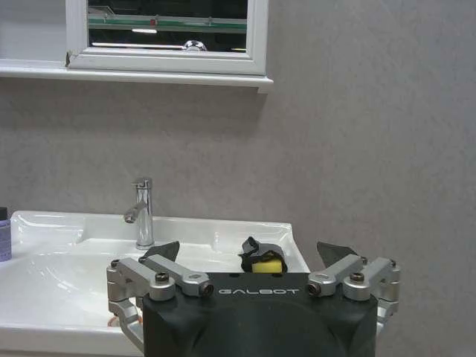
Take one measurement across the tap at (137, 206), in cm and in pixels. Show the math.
Real span ≈ 19.0 cm
Endpoints: (137, 179), (139, 248)
Apparent span = √((139 − 137)² + (248 − 179)²) = 69 px
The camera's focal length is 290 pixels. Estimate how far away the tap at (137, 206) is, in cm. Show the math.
Distance from the camera = focal length × real span / apparent span = 290 × 19.0 / 69 = 79.9 cm
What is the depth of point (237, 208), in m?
0.850
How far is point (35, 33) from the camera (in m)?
0.790
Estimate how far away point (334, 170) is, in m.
0.834
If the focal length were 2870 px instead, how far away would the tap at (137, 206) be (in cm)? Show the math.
Distance from the camera = focal length × real span / apparent span = 2870 × 19.0 / 69 = 790.3 cm
